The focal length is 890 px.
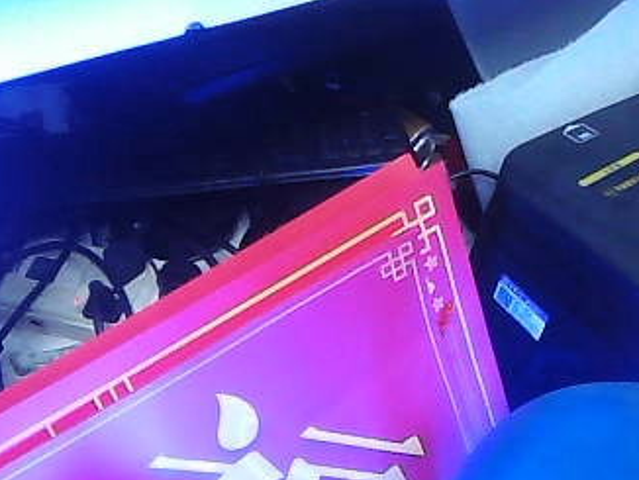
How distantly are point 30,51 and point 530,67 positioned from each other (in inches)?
15.58

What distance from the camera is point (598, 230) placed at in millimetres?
587

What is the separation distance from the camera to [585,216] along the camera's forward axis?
596 millimetres

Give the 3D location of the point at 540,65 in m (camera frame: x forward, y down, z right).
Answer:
(0.665, -0.131, 0.166)

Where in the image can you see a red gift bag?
(242, 384)

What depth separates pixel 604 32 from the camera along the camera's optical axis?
2.244 feet

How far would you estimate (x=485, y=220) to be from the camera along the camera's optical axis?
0.675 m

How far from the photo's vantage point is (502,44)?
71.0 cm

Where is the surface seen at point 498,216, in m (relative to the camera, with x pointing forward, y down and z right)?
(0.658, -0.018, 0.134)

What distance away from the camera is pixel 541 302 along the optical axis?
0.643m

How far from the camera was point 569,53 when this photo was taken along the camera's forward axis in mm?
674

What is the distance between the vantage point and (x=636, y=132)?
0.670 m
